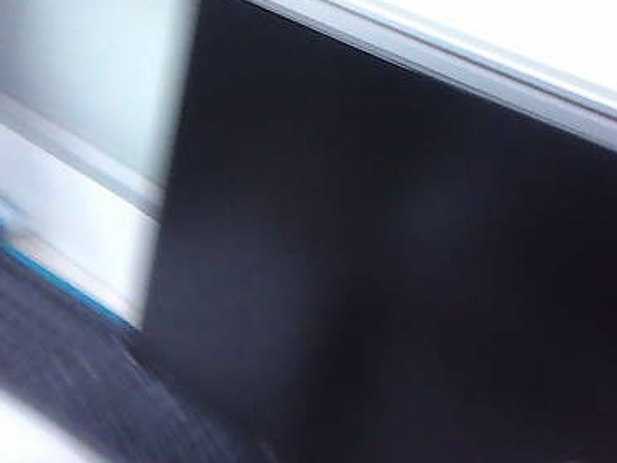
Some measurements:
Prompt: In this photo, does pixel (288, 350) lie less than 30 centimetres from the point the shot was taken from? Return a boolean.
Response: False

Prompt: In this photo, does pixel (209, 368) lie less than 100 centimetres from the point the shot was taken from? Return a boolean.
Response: True

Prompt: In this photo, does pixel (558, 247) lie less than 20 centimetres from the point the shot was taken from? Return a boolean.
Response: False

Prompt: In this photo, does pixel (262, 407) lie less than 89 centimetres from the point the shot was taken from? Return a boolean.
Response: True

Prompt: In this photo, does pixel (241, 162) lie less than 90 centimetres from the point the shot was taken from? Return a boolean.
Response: True

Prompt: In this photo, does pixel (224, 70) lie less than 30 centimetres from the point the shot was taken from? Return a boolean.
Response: False

